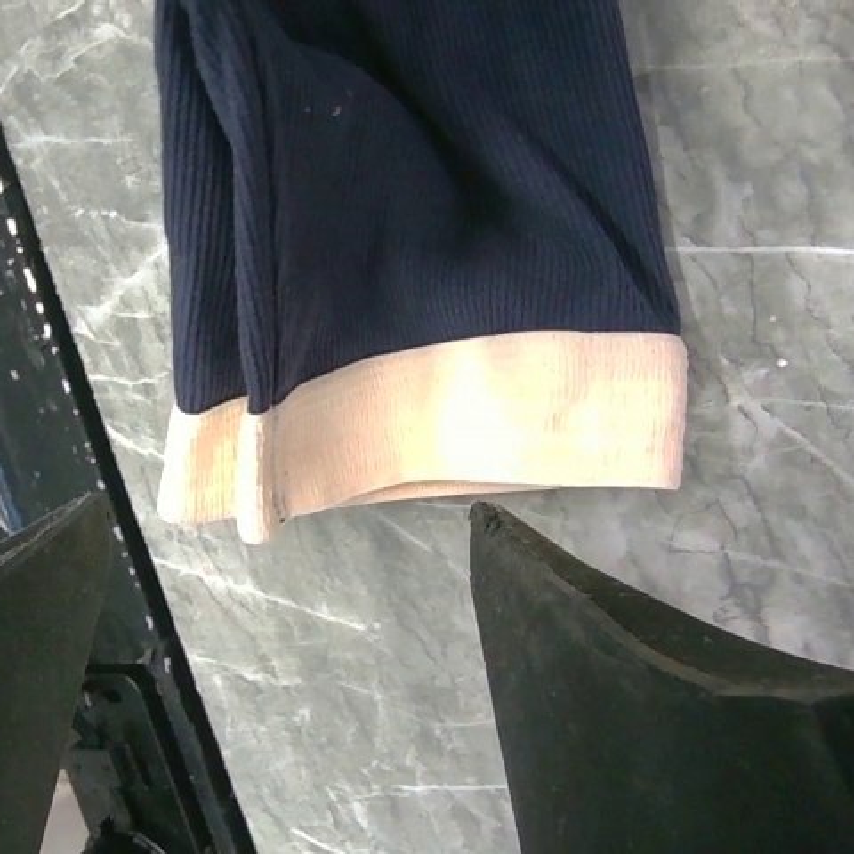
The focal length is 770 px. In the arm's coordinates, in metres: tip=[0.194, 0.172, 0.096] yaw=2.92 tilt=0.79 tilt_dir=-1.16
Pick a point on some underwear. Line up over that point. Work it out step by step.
Underwear: pixel (427, 319)
Where the gripper would land: (423, 436)
Gap right in the picture: about -0.002 m
Gap up in the picture: about 0.030 m
Picture right, in the arm's axes = (cos(yaw), sin(yaw)) = (cos(2.92), sin(2.92)) = (-0.976, 0.220)
Picture up, in the arm's axes = (-sin(yaw), cos(yaw)) = (-0.220, -0.976)
Move = gap right * picture right + gap up * picture up = -0.002 * (-0.976, 0.220) + 0.030 * (-0.220, -0.976) = (-0.005, -0.030) m
New position = tip + move = (0.194, 0.172) + (-0.005, -0.030) = (0.189, 0.142) m
Distance to move = sqrt((-0.005)^2 + (-0.030)^2) = 0.030 m
Lined up already (within 0.02 m)? 0.030 >= 0.02, so no
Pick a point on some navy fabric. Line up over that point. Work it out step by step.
Navy fabric: pixel (411, 185)
Where the gripper would land: (423, 436)
Gap right in the picture: about -0.005 m
Gap up in the picture: about 0.064 m
Picture right, in the arm's axes = (cos(yaw), sin(yaw)) = (cos(2.92), sin(2.92)) = (-0.976, 0.220)
Picture up, in the arm's axes = (-sin(yaw), cos(yaw)) = (-0.220, -0.976)
Move = gap right * picture right + gap up * picture up = -0.005 * (-0.976, 0.220) + 0.064 * (-0.220, -0.976) = (-0.009, -0.064) m
New position = tip + move = (0.194, 0.172) + (-0.009, -0.064) = (0.185, 0.108) m
Distance to move = sqrt((-0.009)^2 + (-0.064)^2) = 0.065 m
Lined up already (within 0.02 m)? 0.065 >= 0.02, so no
